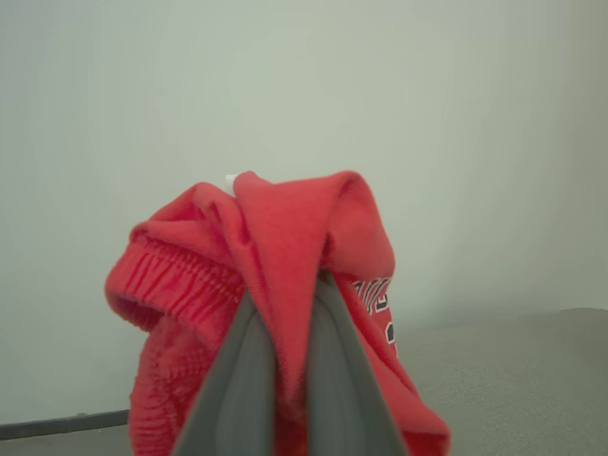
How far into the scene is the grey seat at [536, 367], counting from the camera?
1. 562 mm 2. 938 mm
1
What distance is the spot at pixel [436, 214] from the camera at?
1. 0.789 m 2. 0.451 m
1
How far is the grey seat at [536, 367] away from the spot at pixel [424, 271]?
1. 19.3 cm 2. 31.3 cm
2
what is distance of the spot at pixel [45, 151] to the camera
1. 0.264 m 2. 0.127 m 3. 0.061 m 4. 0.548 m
4
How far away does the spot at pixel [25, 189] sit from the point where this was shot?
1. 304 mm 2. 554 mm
2
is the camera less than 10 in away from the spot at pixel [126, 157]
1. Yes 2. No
2
